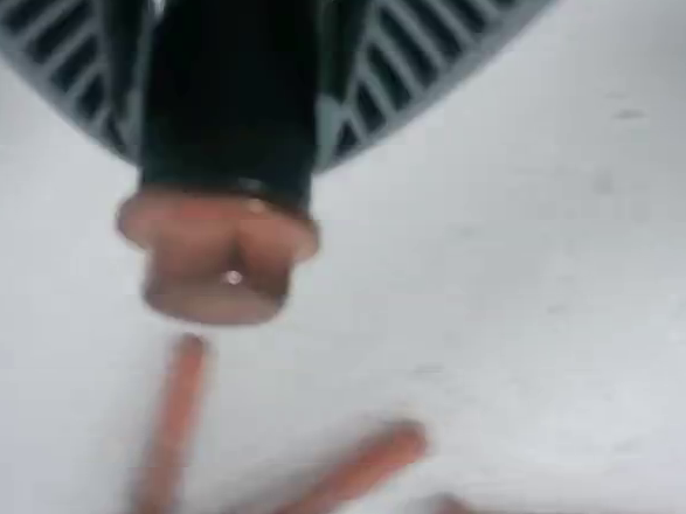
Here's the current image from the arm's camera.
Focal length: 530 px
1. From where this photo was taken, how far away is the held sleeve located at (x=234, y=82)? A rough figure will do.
Around 0.09 meters.
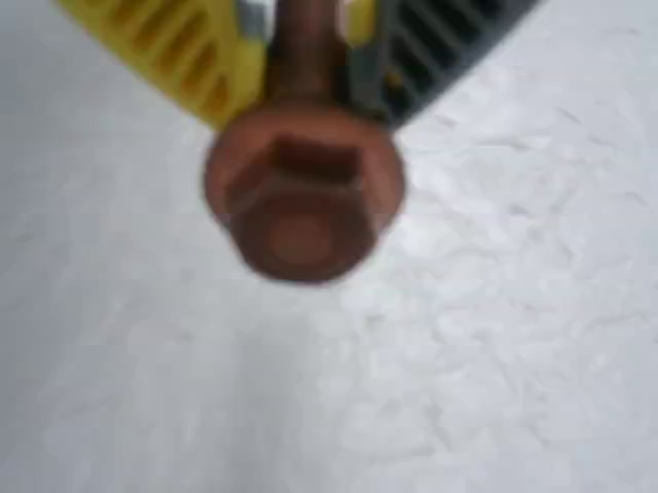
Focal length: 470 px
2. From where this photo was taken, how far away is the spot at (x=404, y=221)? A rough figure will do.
Around 0.19 meters.
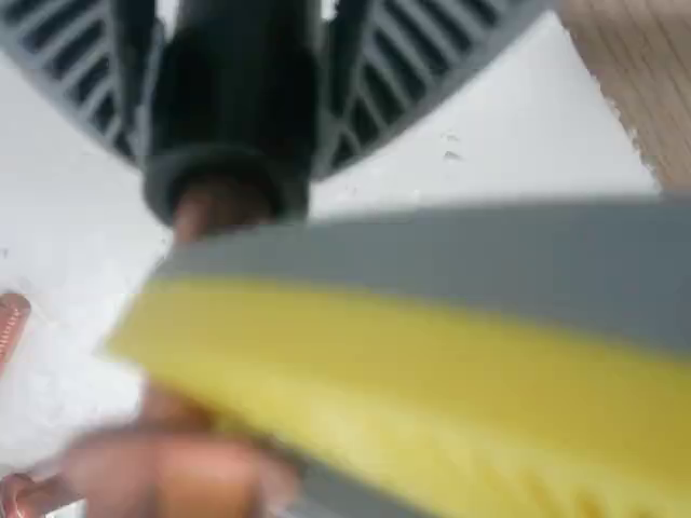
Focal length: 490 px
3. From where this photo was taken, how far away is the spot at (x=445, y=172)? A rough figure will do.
Around 0.32 meters.
